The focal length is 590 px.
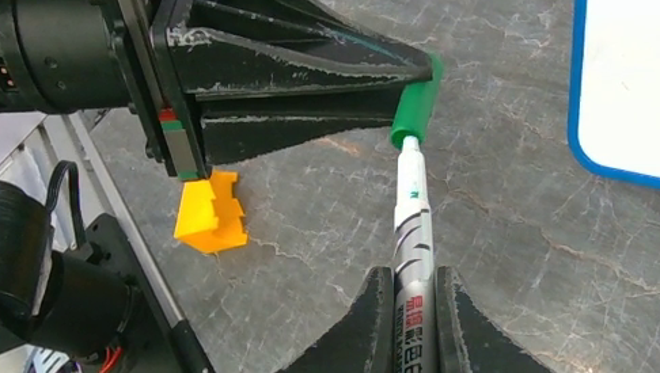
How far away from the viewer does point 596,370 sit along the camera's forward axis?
25.4 cm

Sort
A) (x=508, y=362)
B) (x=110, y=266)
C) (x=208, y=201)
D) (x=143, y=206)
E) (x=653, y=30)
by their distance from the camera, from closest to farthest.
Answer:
(x=508, y=362)
(x=653, y=30)
(x=208, y=201)
(x=110, y=266)
(x=143, y=206)

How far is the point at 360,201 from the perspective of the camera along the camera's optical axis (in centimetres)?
38.3

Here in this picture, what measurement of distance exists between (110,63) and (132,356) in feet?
0.879

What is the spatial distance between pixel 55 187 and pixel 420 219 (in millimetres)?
363

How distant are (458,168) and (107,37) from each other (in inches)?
8.31

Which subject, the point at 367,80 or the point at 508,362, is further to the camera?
the point at 367,80

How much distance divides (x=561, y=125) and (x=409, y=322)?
0.260m

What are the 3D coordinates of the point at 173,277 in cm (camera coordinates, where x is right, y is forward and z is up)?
(-11.3, 45.2, -6.8)

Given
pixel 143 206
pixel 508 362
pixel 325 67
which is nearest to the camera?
pixel 508 362

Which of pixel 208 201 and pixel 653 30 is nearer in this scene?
pixel 653 30

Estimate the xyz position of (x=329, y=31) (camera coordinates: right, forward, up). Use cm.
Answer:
(0.1, 21.6, 5.6)

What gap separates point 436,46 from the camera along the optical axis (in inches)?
16.09

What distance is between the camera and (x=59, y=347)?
1.362 feet

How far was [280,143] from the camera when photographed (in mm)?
215

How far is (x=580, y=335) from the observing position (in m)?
0.266

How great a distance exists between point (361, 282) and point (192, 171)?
0.160 metres

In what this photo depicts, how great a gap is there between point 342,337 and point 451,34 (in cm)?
34.8

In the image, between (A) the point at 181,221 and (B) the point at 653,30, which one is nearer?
(B) the point at 653,30

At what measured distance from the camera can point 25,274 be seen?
361 millimetres

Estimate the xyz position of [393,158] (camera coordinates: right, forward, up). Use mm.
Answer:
(43, 385, 19)

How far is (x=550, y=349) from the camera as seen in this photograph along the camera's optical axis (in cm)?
27.1

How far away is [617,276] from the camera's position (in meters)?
0.268
